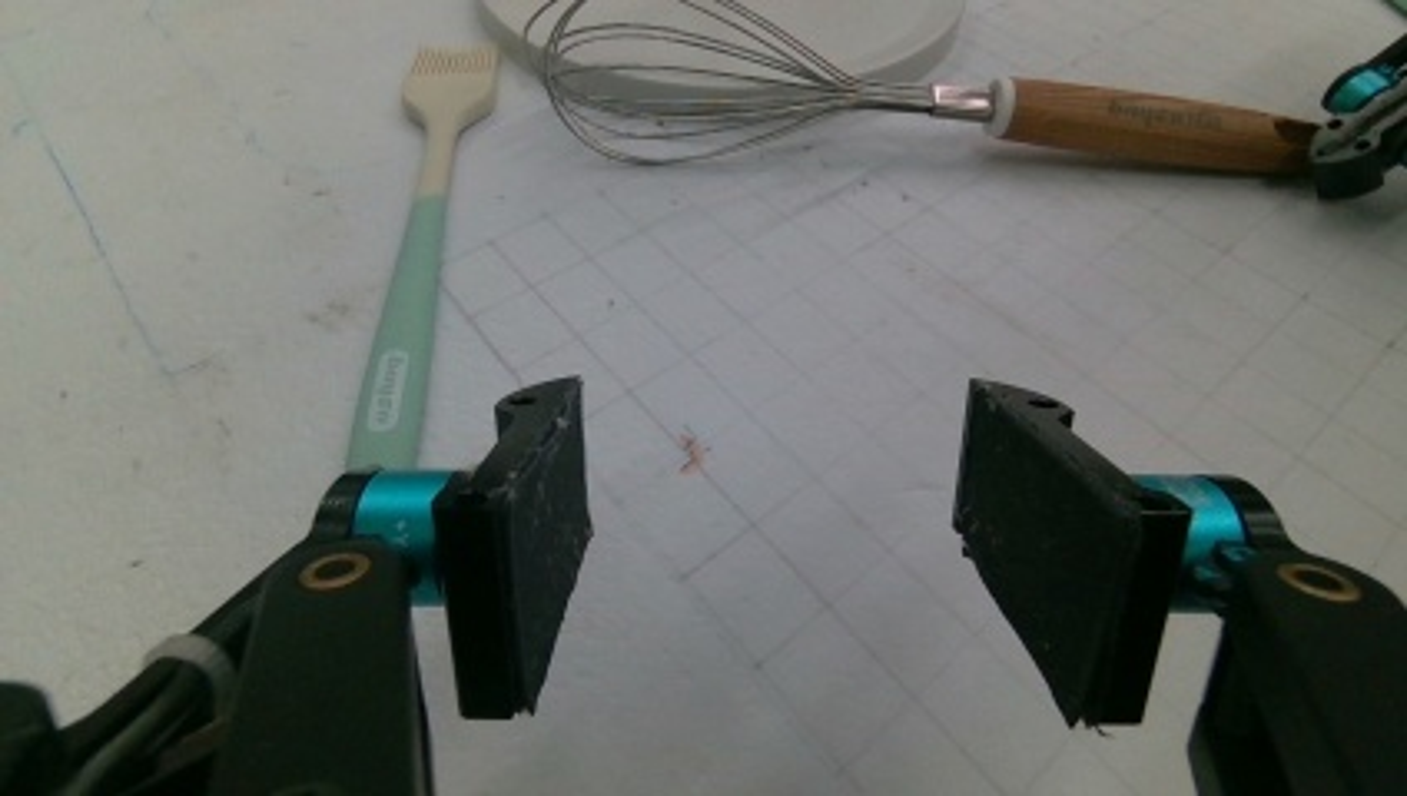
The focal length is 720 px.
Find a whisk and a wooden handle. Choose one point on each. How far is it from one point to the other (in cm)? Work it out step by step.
Whisk: pixel (671, 91), depth ≈ 24.9 cm
Wooden handle: pixel (1149, 127), depth ≈ 23.1 cm
Offset across the image ≈ 15.7 cm
Depth offset = 24.9 - 23.1 = 1.8 cm
Total distance = √(offset across the image² + depth offset²) = √(15.7² + 1.8²) = 15.8 cm
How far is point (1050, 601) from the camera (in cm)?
8.2
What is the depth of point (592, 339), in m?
0.193
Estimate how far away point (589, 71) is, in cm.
25.5
